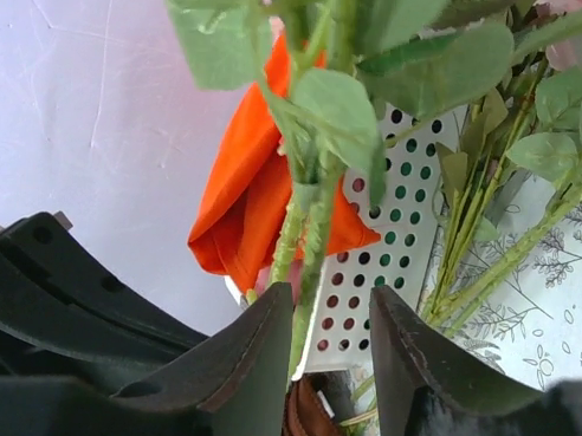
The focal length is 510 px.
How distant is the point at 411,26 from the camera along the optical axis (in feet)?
0.347

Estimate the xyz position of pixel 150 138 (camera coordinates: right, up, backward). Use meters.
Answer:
(-0.129, 0.074, -0.491)

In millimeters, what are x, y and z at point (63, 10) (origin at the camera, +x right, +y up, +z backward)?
(-176, 162, -416)

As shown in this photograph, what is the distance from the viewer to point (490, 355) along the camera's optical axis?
283mm

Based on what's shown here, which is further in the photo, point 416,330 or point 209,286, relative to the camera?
point 209,286

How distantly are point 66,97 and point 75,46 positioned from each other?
0.044 meters

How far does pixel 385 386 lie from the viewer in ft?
0.334

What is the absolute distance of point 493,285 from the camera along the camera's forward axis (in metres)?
0.270

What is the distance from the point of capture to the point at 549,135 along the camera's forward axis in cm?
20.3

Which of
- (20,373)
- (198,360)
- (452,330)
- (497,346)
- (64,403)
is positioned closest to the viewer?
(64,403)

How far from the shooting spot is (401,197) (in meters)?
0.317

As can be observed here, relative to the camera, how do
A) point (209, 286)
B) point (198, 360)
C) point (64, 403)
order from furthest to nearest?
1. point (209, 286)
2. point (198, 360)
3. point (64, 403)

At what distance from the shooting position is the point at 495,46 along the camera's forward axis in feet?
0.367

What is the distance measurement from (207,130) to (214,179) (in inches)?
4.94

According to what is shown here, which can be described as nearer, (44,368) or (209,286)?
(44,368)

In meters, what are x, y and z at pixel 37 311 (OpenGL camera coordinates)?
(-0.091, -0.034, -0.190)

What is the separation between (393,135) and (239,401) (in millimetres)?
251

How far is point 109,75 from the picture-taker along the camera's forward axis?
45.2 centimetres

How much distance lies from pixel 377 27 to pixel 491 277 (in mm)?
179

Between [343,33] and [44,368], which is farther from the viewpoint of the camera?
[44,368]

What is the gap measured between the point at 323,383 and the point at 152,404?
1.269 ft

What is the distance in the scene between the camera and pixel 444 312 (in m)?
0.305

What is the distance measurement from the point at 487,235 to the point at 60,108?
0.368 m
